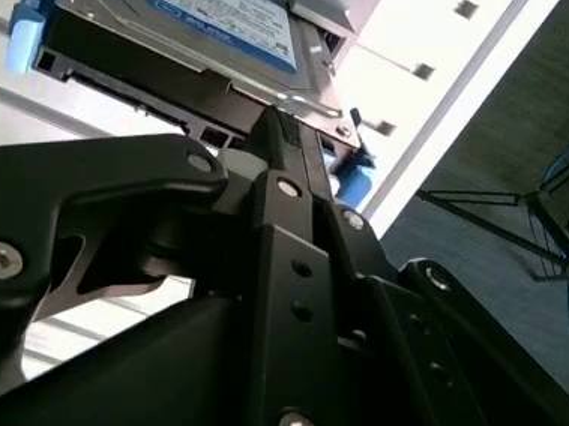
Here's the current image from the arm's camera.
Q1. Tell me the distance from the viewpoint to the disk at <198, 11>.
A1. Around 20.8 cm

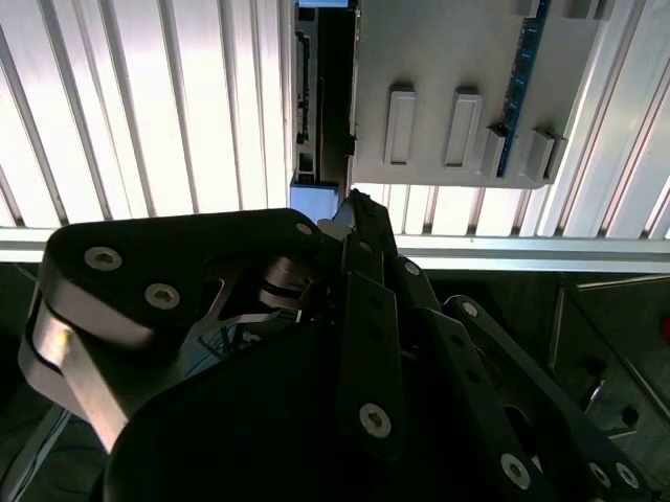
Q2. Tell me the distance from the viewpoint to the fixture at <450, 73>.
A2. Around 28.8 cm

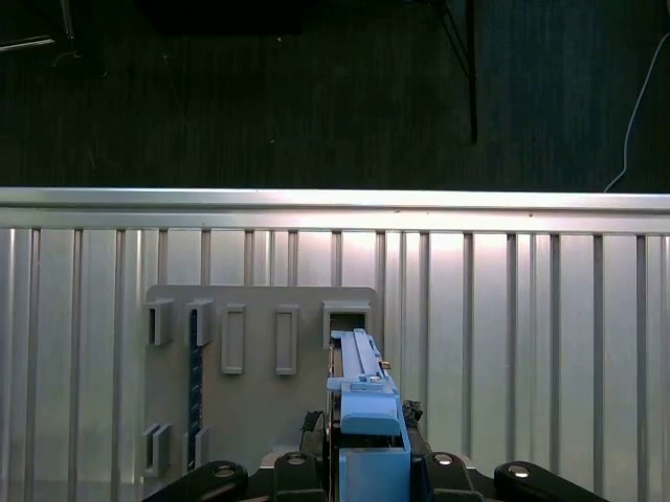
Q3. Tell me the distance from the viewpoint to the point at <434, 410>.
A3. Around 37.2 cm

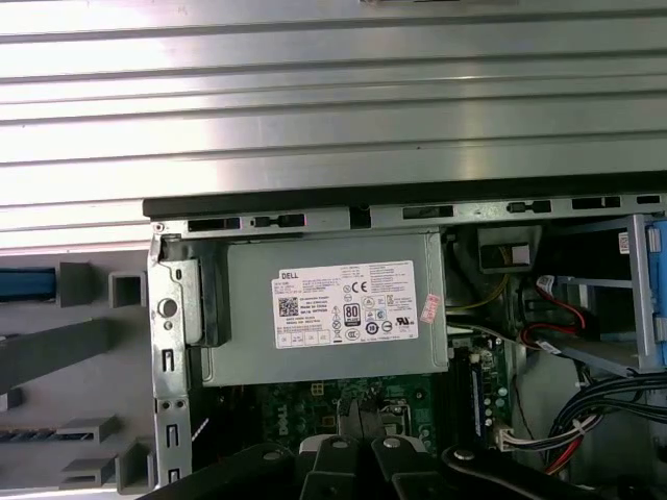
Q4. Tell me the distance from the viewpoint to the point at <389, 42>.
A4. Around 38.9 cm

